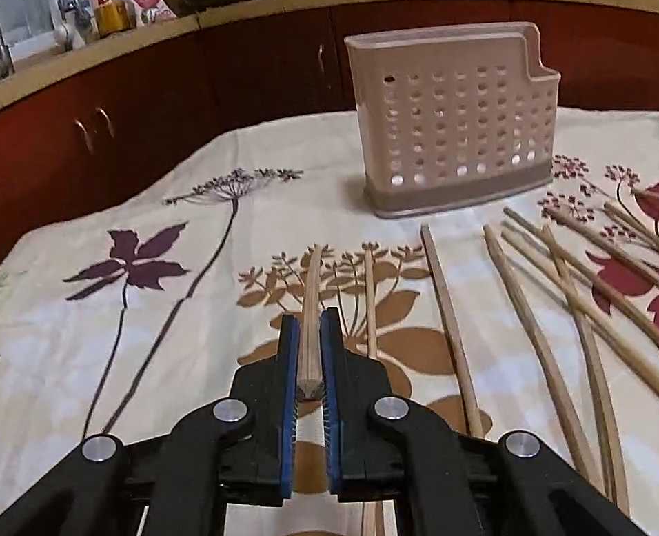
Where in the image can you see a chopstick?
[309, 309]

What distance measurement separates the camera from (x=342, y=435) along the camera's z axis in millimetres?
74

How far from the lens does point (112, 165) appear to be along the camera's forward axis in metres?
0.751

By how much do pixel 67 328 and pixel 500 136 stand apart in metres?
0.395

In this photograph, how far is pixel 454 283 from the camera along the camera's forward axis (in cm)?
28.6

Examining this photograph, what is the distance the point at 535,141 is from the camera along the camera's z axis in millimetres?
341

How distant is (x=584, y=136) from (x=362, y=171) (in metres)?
0.293

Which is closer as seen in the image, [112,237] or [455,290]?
[455,290]

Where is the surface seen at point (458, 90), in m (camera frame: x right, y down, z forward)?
(0.102, -0.135, 0.298)

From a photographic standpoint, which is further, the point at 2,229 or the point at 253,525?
the point at 2,229

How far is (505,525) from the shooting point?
0.055 m

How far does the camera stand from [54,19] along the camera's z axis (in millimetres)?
967

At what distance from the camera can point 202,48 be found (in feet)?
3.012

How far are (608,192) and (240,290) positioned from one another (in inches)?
13.71

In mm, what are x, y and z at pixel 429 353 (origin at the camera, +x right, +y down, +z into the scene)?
(59, 51, 242)

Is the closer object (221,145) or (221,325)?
(221,325)

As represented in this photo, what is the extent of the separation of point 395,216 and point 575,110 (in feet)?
1.481

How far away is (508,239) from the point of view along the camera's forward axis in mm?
312
